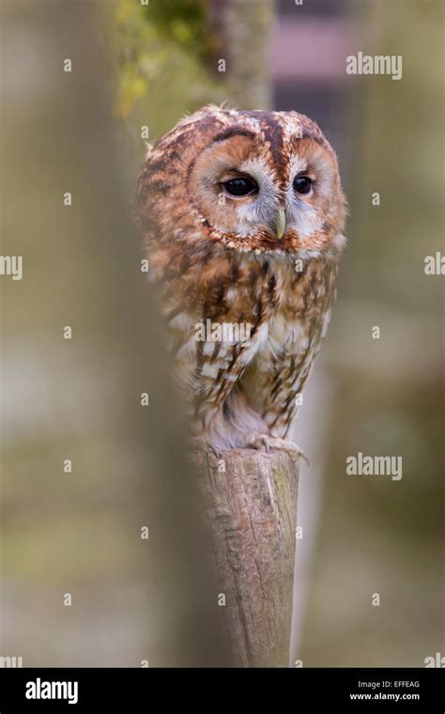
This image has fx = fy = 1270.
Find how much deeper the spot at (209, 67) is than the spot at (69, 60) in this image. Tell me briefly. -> It's 32.4 inches farther away.
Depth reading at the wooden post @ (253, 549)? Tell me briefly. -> 37.2 inches, roughly.
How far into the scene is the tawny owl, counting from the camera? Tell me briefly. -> 42.4 inches.
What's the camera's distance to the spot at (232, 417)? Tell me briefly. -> The depth is 45.0 inches.
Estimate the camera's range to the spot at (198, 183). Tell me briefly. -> It's about 41.0 inches away.
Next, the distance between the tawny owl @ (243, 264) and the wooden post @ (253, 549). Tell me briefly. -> approx 10.1 inches
